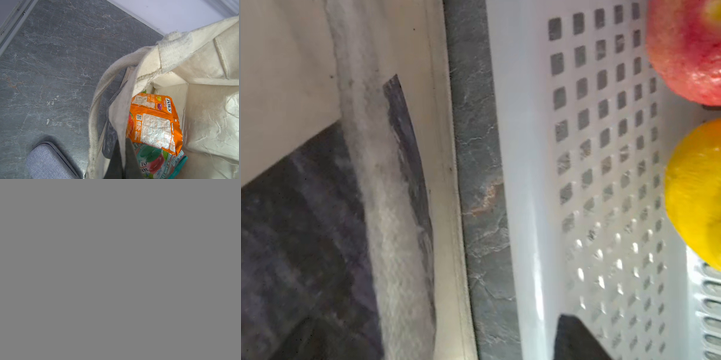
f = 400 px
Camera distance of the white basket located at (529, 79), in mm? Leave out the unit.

120

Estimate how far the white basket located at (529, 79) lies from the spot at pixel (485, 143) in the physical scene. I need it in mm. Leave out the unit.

144

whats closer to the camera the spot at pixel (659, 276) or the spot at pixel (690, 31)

spot at pixel (690, 31)

